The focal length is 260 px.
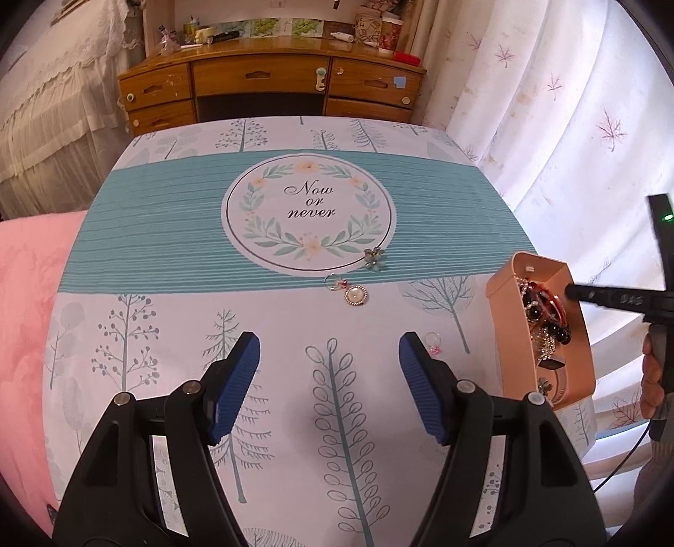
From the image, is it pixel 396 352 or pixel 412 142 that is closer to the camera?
pixel 396 352

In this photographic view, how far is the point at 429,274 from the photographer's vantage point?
0.850 feet

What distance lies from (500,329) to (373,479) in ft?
0.617

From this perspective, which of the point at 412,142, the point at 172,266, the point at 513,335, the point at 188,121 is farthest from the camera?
the point at 188,121

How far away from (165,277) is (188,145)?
256mm

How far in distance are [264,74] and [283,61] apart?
0.264ft

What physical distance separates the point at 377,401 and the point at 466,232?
0.794 ft

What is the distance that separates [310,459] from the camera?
0.496 ft

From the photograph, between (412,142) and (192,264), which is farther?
(412,142)

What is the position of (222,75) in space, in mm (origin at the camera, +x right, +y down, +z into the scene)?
(-380, -670, 675)

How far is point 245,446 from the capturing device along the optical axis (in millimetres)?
149

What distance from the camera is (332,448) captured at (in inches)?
6.21

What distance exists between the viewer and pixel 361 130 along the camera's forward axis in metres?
0.422

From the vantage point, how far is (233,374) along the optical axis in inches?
3.38

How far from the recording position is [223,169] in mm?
317

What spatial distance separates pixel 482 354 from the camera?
21.3cm

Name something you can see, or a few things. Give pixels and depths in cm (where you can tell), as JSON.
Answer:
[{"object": "pearl pendant", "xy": [356, 296], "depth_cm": 23.4}, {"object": "patterned cloth", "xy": [169, 236], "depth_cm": 24.5}, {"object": "peach jewelry box", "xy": [501, 290], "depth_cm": 22.8}, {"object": "pink blanket", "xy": [25, 269]}, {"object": "wooden desk", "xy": [270, 84], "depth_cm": 73.8}, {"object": "small pink ring", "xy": [434, 342]}]

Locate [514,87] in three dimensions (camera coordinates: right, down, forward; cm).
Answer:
(42.2, -40.5, 36.9)
